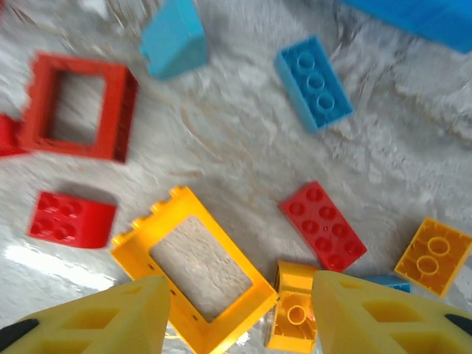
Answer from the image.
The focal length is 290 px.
Shift the hand to face the yellow-orange frame lego at 212,337: how much over and up or down? Report lengths in centimeters. A rough figure will do.
Left by 2 cm, then down by 11 cm
Shift the hand to face the blue brick at 317,95: how much over and up or down? Report lengths in centimeters. A rough figure will do.
Right by 6 cm, then up by 4 cm
Suppose you drive the end effector forward by 30 cm. Would you still come up short of the blue brick at 317,95? (yes/no)
No
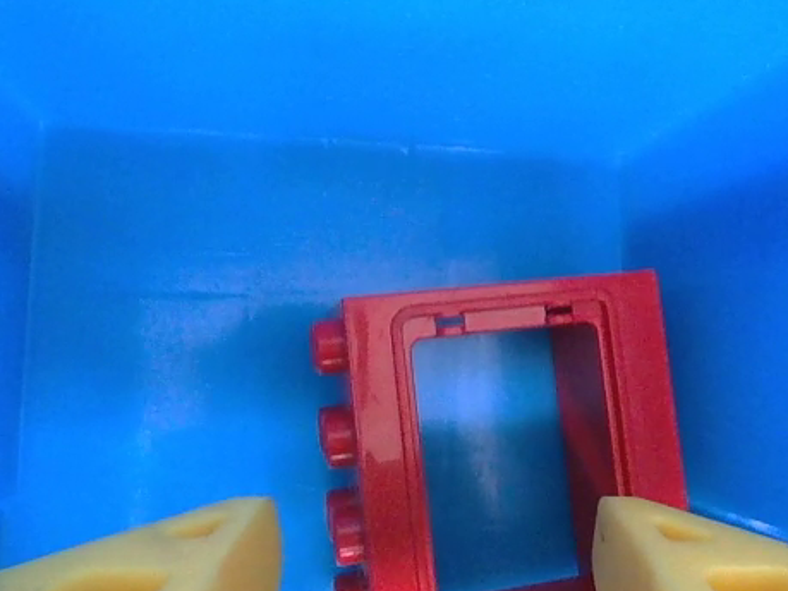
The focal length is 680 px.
Shift the hand to face the red frame lego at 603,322: how much over and up or down? Report lengths in centimeters. A rough figure will do.
Right by 3 cm, then up by 1 cm
Shift the hand to face the blue bin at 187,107: how much over and up or down? Report lengths in centimeters. A rough figure will do.
Left by 5 cm, then up by 5 cm
Suppose you drive the end effector forward by 12 cm. Would you still come up short of the blue bin? (yes/no)
No
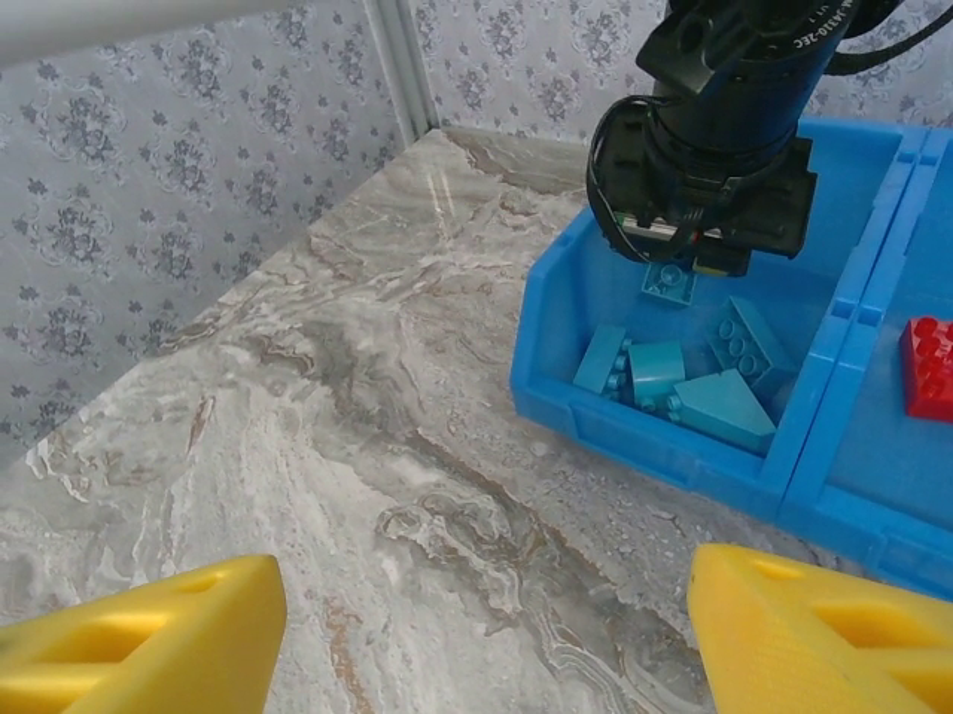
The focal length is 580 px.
Suppose you drive the end effector forward by 20 cm. Would you still come up short of the blue bin at 584,286? (yes/no)
Yes
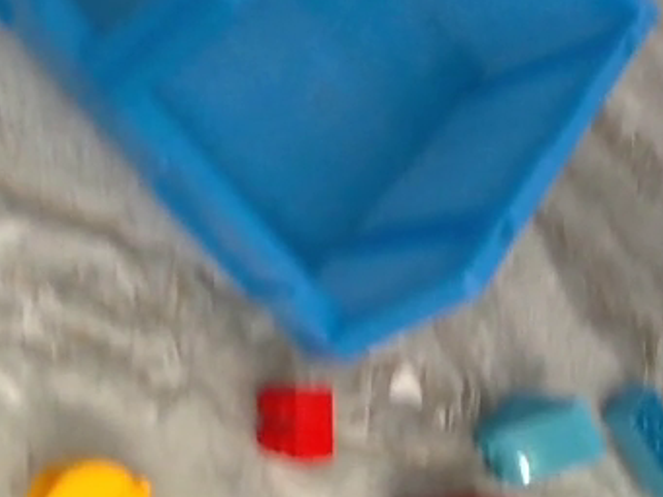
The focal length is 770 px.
Suppose you drive the end effector forward by 10 cm. Would you still come up short of the small blue brick at 640,422? (yes/no)
Yes
